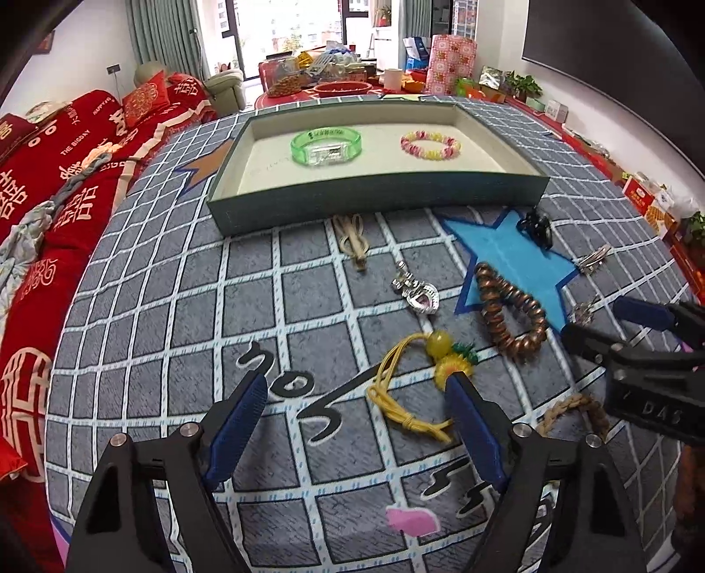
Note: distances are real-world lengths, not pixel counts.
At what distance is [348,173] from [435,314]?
154mm

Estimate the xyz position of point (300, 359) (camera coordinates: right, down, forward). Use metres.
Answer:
(-0.028, 0.030, 0.136)

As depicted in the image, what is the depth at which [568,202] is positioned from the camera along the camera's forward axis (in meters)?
0.219

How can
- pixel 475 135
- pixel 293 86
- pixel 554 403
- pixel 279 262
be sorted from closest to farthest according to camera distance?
1. pixel 554 403
2. pixel 279 262
3. pixel 475 135
4. pixel 293 86

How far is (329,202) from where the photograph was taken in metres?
0.183

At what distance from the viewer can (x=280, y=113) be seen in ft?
0.918

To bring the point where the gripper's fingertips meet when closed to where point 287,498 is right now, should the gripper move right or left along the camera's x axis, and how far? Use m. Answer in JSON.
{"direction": "left", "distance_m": 0.031}

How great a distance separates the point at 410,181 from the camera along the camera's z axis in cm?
17.6

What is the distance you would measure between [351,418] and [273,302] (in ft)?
0.264

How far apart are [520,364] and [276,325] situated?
139 millimetres

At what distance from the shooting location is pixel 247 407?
0.090 meters

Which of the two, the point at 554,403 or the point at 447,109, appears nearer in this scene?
the point at 554,403

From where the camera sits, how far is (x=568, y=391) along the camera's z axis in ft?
0.382

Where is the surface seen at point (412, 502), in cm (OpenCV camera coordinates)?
(2.5, 8.9, 9.5)

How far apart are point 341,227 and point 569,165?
15.36 inches

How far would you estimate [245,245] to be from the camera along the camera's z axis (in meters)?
0.184

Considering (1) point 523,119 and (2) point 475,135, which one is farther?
(1) point 523,119

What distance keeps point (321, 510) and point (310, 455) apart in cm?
2.7

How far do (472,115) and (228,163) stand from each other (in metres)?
0.300

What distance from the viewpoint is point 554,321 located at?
0.142 metres

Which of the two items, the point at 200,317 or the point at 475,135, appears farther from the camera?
the point at 475,135

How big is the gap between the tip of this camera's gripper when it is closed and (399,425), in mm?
34

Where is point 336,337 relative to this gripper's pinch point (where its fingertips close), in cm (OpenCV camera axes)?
(-1.0, -1.6, 1.2)

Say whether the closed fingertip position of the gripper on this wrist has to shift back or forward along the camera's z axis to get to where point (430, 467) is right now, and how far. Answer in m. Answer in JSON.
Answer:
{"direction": "back", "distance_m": 0.027}

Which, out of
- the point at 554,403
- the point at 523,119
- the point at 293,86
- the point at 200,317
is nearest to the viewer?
the point at 554,403

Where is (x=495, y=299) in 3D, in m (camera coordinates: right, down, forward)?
(0.075, -0.001, 0.133)

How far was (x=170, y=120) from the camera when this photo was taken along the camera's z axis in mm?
1026
